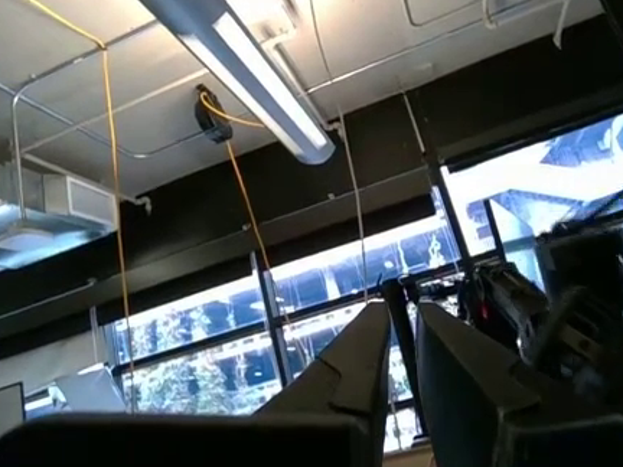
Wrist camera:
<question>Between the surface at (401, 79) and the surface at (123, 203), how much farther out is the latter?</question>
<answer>66 cm</answer>
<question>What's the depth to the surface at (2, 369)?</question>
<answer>386 cm</answer>
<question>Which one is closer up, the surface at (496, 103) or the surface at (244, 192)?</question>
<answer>the surface at (496, 103)</answer>
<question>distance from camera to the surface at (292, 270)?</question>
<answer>346 cm</answer>
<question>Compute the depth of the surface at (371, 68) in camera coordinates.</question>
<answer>301 cm</answer>
